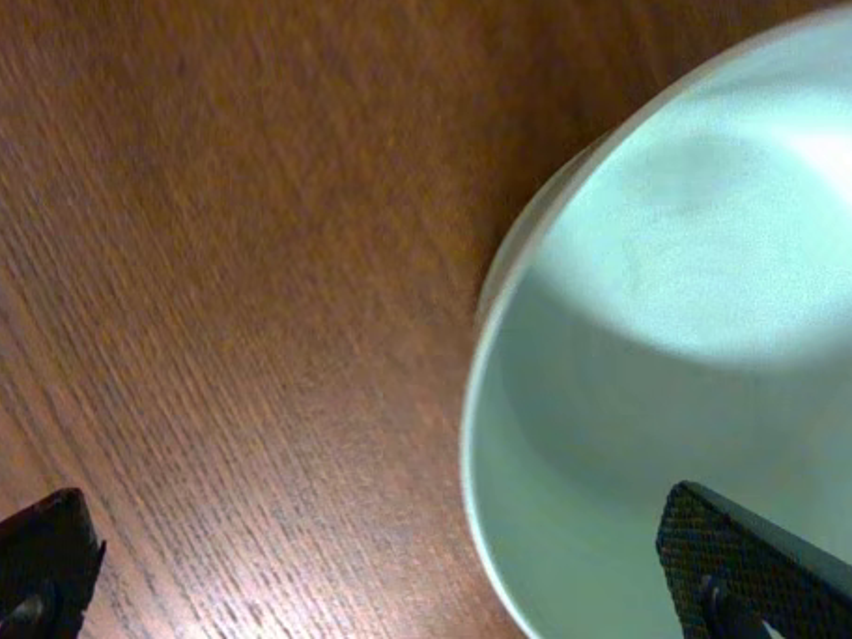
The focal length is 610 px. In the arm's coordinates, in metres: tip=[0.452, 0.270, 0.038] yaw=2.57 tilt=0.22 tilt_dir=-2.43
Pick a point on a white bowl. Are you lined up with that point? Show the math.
White bowl: pixel (729, 312)
Spot straight below the gripper: (369, 400)
Offset right in the image ≈ 0.083 m
Offset up in the image ≈ 0.021 m
Image right, in the arm's axes = (cos(yaw), sin(yaw)) = (cos(2.57), sin(2.57)) = (-0.841, 0.541)
Image up, in the arm's axes = (-sin(yaw), cos(yaw)) = (-0.541, -0.841)
Move = offset right · image right + offset up · image up = 0.083 · (-0.841, 0.541) + 0.021 · (-0.541, -0.841) = (-0.081, 0.027) m
New position = tip + move = (0.452, 0.270) + (-0.081, 0.027) = (0.371, 0.297) m
Length of the move = √((-0.081)² + 0.027²) = 0.085 m
Lined up (within 0.02 m)? 0.085 ≥ 0.02, so no
